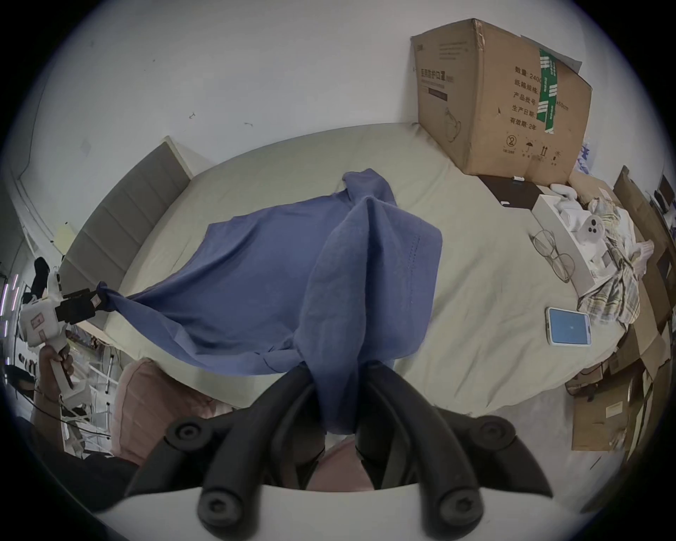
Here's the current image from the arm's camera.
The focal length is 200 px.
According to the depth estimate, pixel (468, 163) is 46.3 centimetres from the camera.
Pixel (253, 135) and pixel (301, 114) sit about 30.5 centimetres from each other.
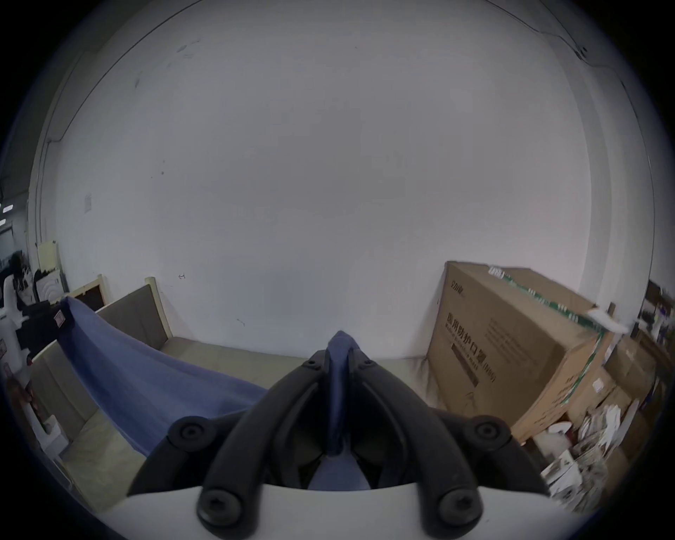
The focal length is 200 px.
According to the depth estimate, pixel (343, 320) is 84.0 centimetres from the camera.
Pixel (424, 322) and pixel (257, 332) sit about 78.6 centimetres from each other.
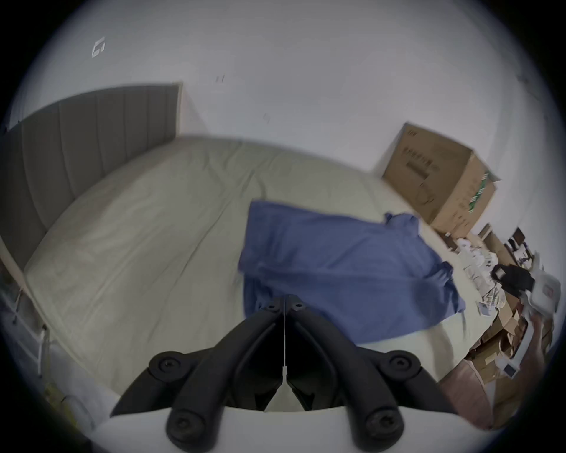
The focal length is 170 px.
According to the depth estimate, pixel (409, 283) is 30.8 centimetres from the camera.
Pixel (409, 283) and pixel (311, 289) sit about 25.7 centimetres from each other.
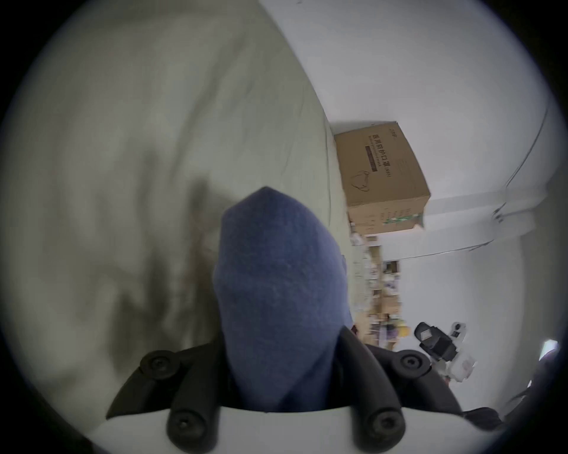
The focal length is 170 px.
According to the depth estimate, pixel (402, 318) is 226.1 centimetres from the camera.
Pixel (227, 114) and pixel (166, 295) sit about 15.5 centimetres from each other.
